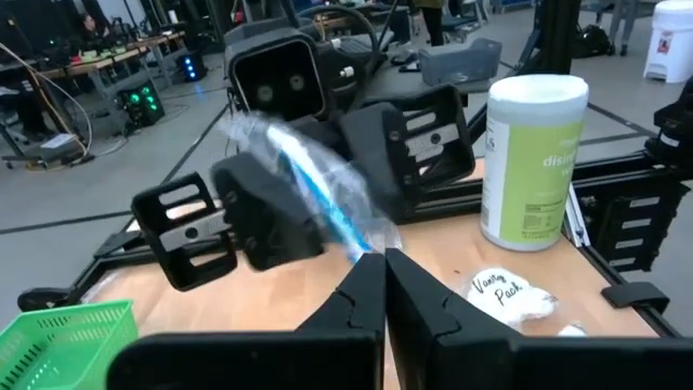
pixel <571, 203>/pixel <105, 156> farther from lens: Pixel <105, 156>.
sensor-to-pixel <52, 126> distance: 378.5 cm.
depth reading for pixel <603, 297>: 39.4 cm.
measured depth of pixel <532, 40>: 43.9 cm.
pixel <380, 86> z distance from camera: 101.2 cm.
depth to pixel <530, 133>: 38.6 cm.
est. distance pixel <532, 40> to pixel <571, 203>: 22.3 cm.
